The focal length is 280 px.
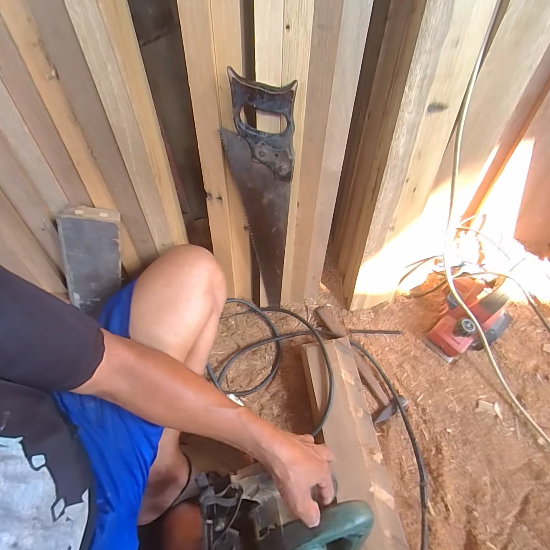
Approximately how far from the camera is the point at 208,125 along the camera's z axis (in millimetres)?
417

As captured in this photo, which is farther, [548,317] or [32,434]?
[548,317]

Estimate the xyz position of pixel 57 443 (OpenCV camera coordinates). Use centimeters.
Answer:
(-22.0, 17.1, 28.0)

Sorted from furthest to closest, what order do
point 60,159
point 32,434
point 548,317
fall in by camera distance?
point 548,317, point 60,159, point 32,434

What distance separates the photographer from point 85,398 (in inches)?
14.89

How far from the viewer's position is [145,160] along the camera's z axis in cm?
40.2

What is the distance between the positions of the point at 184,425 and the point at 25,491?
0.154 metres

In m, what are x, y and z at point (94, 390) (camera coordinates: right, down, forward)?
(-0.208, 0.133, 0.319)

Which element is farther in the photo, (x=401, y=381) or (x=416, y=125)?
(x=401, y=381)

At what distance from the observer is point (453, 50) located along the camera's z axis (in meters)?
0.429

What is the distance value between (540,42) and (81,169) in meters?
0.738

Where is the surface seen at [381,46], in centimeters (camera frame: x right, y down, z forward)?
(21.9, -47.1, 57.0)

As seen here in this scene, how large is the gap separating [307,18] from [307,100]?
0.091 metres

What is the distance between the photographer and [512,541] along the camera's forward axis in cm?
51.4

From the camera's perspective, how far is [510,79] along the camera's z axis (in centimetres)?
46.7

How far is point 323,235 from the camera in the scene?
58.1 centimetres

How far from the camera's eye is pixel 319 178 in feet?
1.602

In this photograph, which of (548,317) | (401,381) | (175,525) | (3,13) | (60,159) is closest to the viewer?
(3,13)

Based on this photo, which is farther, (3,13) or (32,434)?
(3,13)

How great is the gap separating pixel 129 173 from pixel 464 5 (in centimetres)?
54.7

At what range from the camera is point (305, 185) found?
0.494m

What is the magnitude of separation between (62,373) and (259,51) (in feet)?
1.482

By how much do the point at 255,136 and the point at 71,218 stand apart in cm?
30.2
